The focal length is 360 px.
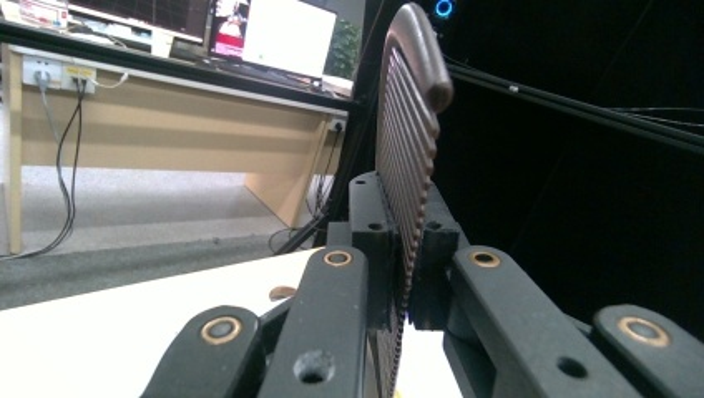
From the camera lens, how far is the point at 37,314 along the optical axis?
1.071ft

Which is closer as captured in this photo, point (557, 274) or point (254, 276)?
point (254, 276)

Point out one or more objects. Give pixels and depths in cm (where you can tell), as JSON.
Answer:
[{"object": "ribbed brush", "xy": [409, 125]}, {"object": "wooden desk", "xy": [166, 133], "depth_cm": 140.1}]

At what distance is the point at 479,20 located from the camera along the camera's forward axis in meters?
1.224

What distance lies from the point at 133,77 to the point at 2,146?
528 millimetres

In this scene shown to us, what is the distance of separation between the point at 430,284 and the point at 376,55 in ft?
4.644

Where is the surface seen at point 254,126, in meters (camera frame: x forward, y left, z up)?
(1.640, 0.441, 0.329)

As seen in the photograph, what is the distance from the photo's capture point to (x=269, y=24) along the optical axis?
1.767 meters

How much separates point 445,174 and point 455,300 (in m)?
1.279

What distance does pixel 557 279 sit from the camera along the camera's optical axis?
109.1cm

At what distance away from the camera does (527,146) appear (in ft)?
3.684

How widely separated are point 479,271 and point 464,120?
4.171 ft

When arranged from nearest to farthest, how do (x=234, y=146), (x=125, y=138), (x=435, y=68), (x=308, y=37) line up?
(x=435, y=68), (x=125, y=138), (x=234, y=146), (x=308, y=37)

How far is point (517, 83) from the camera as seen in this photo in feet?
3.596

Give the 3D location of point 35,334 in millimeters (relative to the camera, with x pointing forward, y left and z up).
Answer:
(309, 273, -117)

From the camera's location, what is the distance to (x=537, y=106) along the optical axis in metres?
1.092

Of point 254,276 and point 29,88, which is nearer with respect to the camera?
point 254,276

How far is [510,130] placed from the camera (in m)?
1.151
